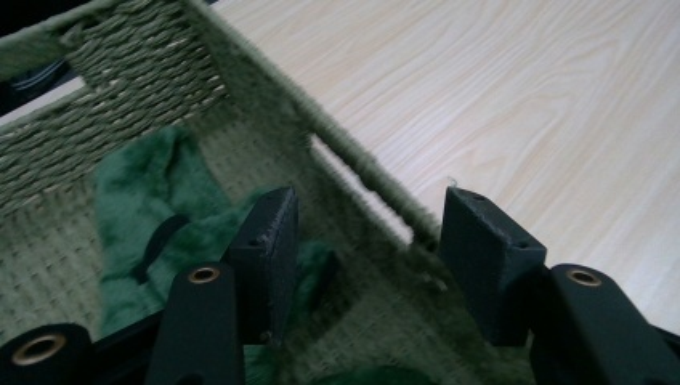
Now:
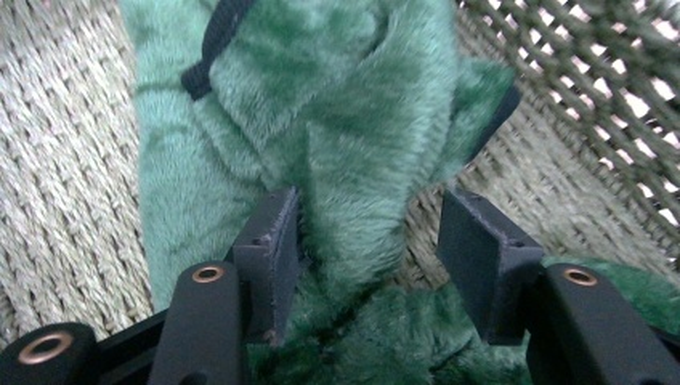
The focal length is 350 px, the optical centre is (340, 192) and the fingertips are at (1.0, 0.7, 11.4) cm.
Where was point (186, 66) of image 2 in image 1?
[136, 260]
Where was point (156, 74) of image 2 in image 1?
[115, 267]
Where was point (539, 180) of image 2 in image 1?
[374, 310]
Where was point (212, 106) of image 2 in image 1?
[149, 289]
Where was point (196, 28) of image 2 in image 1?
[144, 232]
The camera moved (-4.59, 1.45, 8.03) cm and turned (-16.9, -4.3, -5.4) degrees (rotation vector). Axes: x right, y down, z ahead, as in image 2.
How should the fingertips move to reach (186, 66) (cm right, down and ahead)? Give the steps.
Same point in image 1: (136, 260)
Lens distortion: small
Corrected for the turn = (136, 260) rotated by (16.9, 4.3, 5.4) degrees = (170, 138)
Disparity in y = 138 - 66 = 72 px
Pixels from centre = 138 - 192 = -54 px
Depth = (focal length * move down - pixels from centre * move ahead) / disparity = (350 * 1.45 - (-54) * 8.03) / 72 = (507.5 - (-433.62)) / 72 = 941.12 / 72 = 13.1 cm
Right of the camera = (x - centre x) * depth / focal length = (186 - 340) * 13.1 / 350 = -5.8 cm
Down from the camera = (y - centre y) * depth / focal length = (66 - 192) * 13.1 / 350 = -4.7 cm
From the fingertips = (right, down, depth) - fingertips = (-5.8, -4.7, 13.1) - (1.0, 0.7, 11.4) = (-6.8, -5.4, 1.7) cm
If I closed now, would that point be between the fingertips? no
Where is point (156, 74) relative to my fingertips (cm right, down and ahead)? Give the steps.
Same point in image 1: (115, 267)
Lens distortion: small
Corrected for the turn = (115, 267) rotated by (16.9, 4.3, 5.4) degrees = (152, 143)
Disparity in y = 143 - 74 = 69 px
Pixels from centre = 143 - 192 = -49 px
Depth = (focal length * move down - pixels from centre * move ahead) / disparity = (350 * 1.45 - (-49) * 8.03) / 69 = (507.5 - (-393.47)) / 69 = 900.97 / 69 = 13.1 cm
Right of the camera = (x - centre x) * depth / focal length = (156 - 340) * 13.1 / 350 = -6.9 cm
Down from the camera = (y - centre y) * depth / focal length = (74 - 192) * 13.1 / 350 = -4.4 cm
From the fingertips = (right, down, depth) - fingertips = (-6.9, -4.4, 13.1) - (1.0, 0.7, 11.4) = (-7.9, -5.1, 1.7) cm
If I closed now, would that point be between the fingertips? no
